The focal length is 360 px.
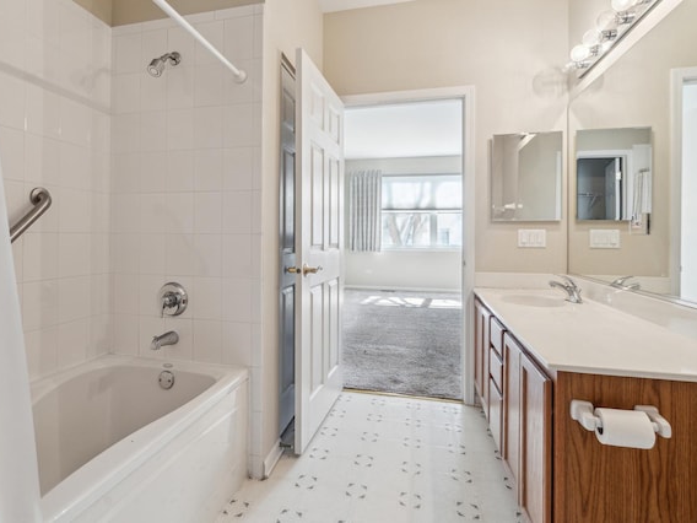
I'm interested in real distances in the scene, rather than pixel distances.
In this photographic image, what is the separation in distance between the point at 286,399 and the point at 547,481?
1379 mm

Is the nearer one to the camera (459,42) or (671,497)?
(671,497)

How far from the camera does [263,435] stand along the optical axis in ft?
5.44

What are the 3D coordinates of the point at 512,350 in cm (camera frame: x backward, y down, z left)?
(-143, 34, -63)

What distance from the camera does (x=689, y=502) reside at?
946 mm

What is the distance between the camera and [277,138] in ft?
5.95

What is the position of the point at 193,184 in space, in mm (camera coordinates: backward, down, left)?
(-1691, -361, 732)

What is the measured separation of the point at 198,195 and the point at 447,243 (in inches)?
235

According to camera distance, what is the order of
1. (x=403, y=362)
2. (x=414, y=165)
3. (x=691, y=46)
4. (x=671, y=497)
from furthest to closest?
(x=414, y=165), (x=403, y=362), (x=691, y=46), (x=671, y=497)

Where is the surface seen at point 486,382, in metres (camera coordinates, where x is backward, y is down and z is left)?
(-1.97, 0.65, -0.73)

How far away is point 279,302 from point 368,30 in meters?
1.97

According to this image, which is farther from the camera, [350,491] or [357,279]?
[357,279]

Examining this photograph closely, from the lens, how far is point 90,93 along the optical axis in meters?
1.68

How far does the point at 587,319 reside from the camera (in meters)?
1.52

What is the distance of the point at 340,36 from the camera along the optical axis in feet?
8.33

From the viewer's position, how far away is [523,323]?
4.72ft

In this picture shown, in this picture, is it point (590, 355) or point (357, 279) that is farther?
point (357, 279)

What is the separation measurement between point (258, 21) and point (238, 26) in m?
0.10

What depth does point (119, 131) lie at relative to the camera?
5.82ft

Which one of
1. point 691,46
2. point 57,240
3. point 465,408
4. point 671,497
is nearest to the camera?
point 671,497

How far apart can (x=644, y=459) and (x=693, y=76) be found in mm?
1231

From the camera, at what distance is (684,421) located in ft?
3.10

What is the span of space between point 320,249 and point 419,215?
17.6 feet
